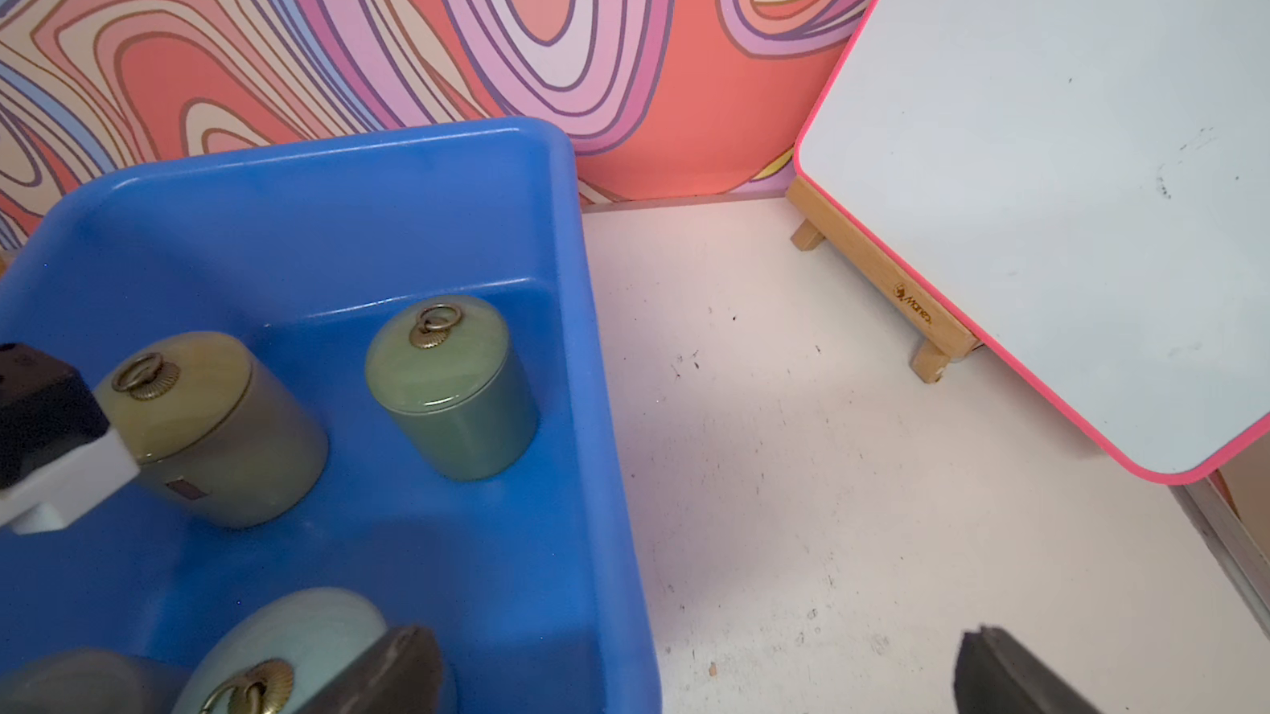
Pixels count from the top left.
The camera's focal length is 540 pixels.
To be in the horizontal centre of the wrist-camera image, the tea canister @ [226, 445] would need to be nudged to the right.
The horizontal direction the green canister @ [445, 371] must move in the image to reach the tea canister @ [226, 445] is left.
